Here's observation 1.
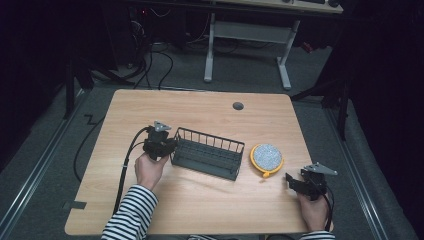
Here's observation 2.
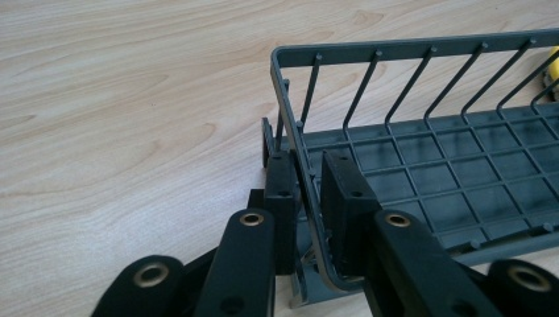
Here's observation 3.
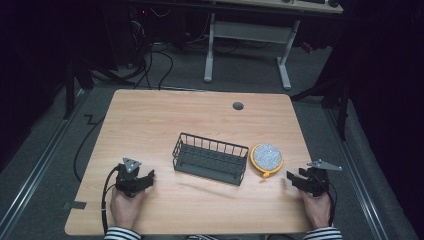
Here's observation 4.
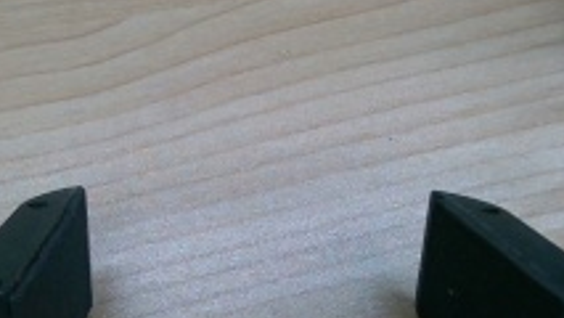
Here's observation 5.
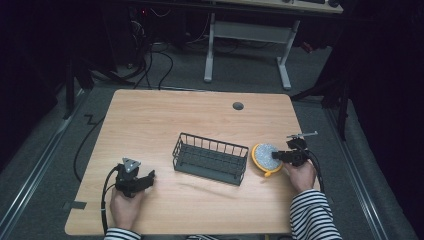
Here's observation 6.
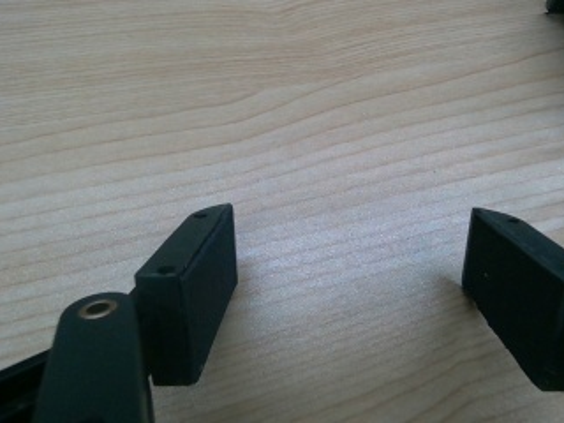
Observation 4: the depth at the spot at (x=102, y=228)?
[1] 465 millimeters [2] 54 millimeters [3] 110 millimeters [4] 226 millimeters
[3]
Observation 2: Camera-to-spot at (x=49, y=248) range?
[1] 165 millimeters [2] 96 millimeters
[1]
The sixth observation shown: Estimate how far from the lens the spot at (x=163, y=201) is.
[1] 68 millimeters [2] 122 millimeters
[2]
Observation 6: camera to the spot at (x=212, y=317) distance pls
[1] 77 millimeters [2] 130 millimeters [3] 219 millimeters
[1]
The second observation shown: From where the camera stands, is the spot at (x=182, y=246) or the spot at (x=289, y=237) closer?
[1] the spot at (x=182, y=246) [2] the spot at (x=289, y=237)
[2]
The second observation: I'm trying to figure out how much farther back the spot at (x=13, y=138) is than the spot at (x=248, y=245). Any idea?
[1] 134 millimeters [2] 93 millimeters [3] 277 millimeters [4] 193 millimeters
[1]
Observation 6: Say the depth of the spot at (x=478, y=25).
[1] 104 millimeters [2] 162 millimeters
[2]
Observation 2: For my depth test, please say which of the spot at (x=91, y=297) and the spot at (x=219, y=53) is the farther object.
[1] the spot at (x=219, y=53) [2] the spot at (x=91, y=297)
[1]
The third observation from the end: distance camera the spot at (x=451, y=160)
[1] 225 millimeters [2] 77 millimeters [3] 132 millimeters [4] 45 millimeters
[3]
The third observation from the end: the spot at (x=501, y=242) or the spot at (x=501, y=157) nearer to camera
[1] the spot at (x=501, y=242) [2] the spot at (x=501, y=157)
[1]
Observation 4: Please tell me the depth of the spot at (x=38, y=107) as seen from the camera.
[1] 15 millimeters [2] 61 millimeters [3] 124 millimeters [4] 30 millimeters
[3]
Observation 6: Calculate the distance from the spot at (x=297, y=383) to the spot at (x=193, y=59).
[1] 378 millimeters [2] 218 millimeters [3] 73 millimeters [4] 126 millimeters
[4]
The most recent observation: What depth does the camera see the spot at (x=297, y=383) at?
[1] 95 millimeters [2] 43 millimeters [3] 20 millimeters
[1]
